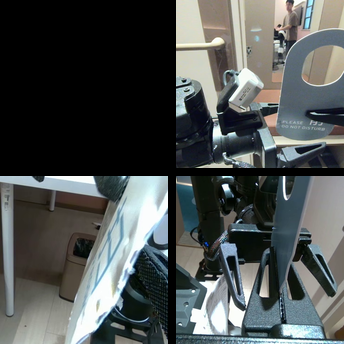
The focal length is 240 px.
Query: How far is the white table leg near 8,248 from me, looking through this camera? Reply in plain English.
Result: Somewhere near 80.6 cm.
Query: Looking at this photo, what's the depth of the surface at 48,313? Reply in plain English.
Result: Looks like 111.1 cm.
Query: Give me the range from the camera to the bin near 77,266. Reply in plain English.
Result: 104.6 cm, roughly.
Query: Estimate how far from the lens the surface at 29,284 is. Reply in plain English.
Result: Close to 120.3 cm.
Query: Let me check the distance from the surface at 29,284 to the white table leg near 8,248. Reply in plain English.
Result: approx 43.1 cm
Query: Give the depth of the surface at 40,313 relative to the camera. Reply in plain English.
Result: Looks like 109.6 cm.
